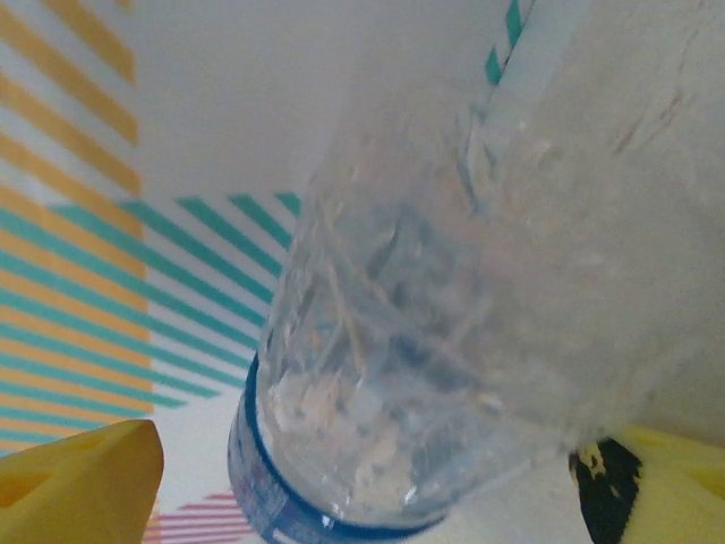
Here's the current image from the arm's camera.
Operator: What distance separates the spot at x=354, y=133 from the camera, in centimetres?
Robot: 11.5 cm
Operator: Depth of the spot at x=289, y=507 from the viewer, in centimetres?
Robot: 10.0 cm
Operator: What's the camera depth reading for the spot at x=519, y=492, in centimetres?
Robot: 12.2 cm
Operator: Hey, which is nearer the camera, the spot at x=19, y=500 or the spot at x=281, y=86?
Robot: The spot at x=19, y=500
